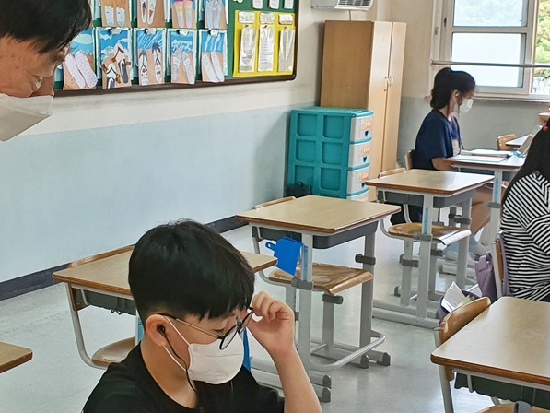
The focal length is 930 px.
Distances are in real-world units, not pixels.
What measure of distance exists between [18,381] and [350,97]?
15.9 feet

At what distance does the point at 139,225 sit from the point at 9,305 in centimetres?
133

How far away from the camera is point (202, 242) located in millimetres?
1520

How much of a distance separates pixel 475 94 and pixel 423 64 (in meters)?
0.59

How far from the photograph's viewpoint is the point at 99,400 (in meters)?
1.41

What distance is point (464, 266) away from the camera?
17.7 ft

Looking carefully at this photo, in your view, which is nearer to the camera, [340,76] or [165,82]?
[165,82]

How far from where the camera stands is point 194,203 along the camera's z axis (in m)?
6.57

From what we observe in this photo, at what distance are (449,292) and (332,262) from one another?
11.0ft

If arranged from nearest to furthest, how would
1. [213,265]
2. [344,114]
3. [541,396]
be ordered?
[213,265] < [541,396] < [344,114]

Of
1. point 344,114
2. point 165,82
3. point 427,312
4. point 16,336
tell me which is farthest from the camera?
point 344,114

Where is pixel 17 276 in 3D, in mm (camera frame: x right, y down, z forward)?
(-1414, 383, 5028)

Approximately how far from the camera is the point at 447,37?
8928mm

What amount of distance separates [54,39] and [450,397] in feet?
5.44

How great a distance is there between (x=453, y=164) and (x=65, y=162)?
237 cm

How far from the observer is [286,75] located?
7.59 metres

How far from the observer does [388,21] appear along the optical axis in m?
8.90

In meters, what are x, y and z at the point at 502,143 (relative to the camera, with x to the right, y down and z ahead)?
(1.76, -0.49, 7.44)

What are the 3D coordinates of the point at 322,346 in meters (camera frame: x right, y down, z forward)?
(0.22, 0.64, 4.29)

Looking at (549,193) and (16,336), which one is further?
(16,336)

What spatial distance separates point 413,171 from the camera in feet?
17.7

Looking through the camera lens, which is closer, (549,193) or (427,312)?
(549,193)

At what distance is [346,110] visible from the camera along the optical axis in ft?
25.5
